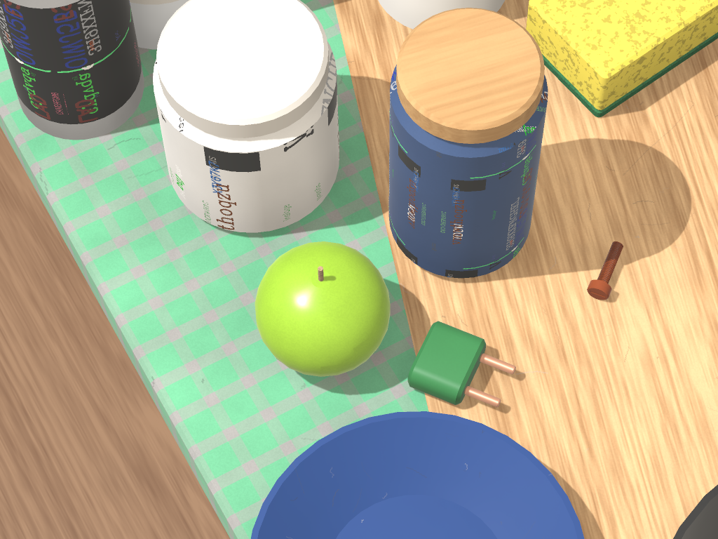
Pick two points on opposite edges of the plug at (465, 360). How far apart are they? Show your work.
Real size ≈ 3.5 cm
Edge pixels: (449, 402), (476, 336)
Size in the image = √((476 - 449)² + (402 - 336)²) = 71 px
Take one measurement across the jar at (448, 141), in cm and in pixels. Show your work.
Real size ≈ 7.0 cm
Edge pixels: (389, 136), (541, 149)
Size in the image = √((541 - 389)² + (149 - 136)²) = 153 px
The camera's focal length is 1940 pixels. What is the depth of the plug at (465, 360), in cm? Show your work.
Depth = focal length × real size / size in the image = 1940 × 3.5 / 71 = 95.6 cm
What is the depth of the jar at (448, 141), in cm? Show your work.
Depth = focal length × real size / size in the image = 1940 × 7.0 / 153 = 88.8 cm
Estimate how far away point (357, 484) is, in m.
0.902
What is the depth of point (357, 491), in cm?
90.2
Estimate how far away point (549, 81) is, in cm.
102.1
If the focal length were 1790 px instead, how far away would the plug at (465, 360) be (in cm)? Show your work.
Depth = focal length × real size / size in the image = 1790 × 3.5 / 71 = 88.2 cm
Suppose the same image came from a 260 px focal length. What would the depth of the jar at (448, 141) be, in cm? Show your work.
Depth = focal length × real size / size in the image = 260 × 7.0 / 153 = 11.9 cm
